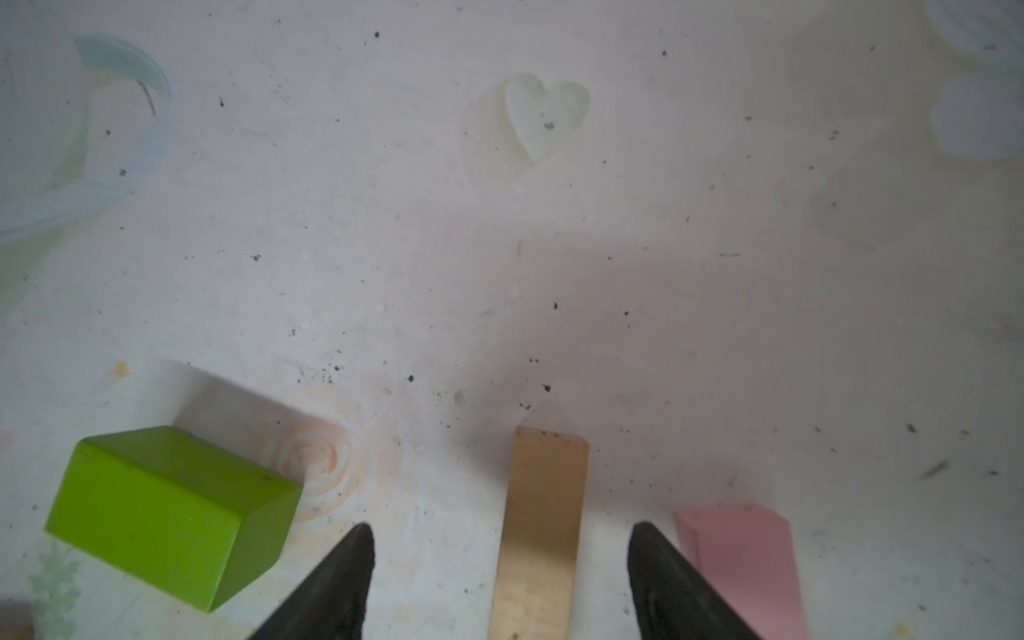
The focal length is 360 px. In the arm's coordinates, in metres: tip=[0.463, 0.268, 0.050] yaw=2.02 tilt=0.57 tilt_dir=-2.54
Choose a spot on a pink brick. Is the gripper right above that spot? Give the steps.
Pink brick: at (743, 559)
Where the gripper would land: (504, 512)
Gap right in the image ≈ 0.073 m
Gap up in the image ≈ -0.012 m
Image right, in the arm's axes = (cos(yaw), sin(yaw)) = (cos(2.02), sin(2.02)) = (-0.434, 0.901)
Image up, in the arm's axes = (-sin(yaw), cos(yaw)) = (-0.901, -0.434)
Move = gap right × image right + gap up × image up = 0.073 × (-0.434, 0.901) + (-0.012) × (-0.901, -0.434) = (-0.021, 0.071) m
Goal = tip + move = (0.463, 0.268) + (-0.021, 0.071) = (0.442, 0.339) m
Distance to move = √((-0.021)² + 0.071²) = 0.074 m
Lined up (within 0.02 m)? 0.074 ≥ 0.02, so no
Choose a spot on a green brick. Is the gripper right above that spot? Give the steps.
Green brick: at (166, 510)
Where the gripper would land: (504, 512)
Gap right in the image ≈ -0.102 m
Gap up in the image ≈ 0.004 m
Image right, in the arm's axes = (cos(yaw), sin(yaw)) = (cos(2.02), sin(2.02)) = (-0.434, 0.901)
Image up, in the arm's axes = (-sin(yaw), cos(yaw)) = (-0.901, -0.434)
Move = gap right × image right + gap up × image up = -0.102 × (-0.434, 0.901) + 0.004 × (-0.901, -0.434) = (0.041, -0.094) m
Goal = tip + move = (0.463, 0.268) + (0.041, -0.094) = (0.504, 0.174) m
Distance to move = √(0.041² + (-0.094)²) = 0.103 m
Lined up (within 0.02 m)? 0.103 ≥ 0.02, so no
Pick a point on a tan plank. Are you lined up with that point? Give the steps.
Tan plank: at (540, 532)
Where the gripper would land: (504, 512)
Gap right in the image ≈ 0.011 m
Gap up in the image ≈ -0.005 m
Image right, in the arm's axes = (cos(yaw), sin(yaw)) = (cos(2.02), sin(2.02)) = (-0.434, 0.901)
Image up, in the arm's axes = (-sin(yaw), cos(yaw)) = (-0.901, -0.434)
Move = gap right × image right + gap up × image up = 0.011 × (-0.434, 0.901) + (-0.005) × (-0.901, -0.434) = (0.000, 0.012) m
Goal = tip + move = (0.463, 0.268) + (0.000, 0.012) = (0.463, 0.280) m
Distance to move = √(0.000² + 0.012²) = 0.012 m
Lined up (within 0.02 m)? 0.012 < 0.02, so yes
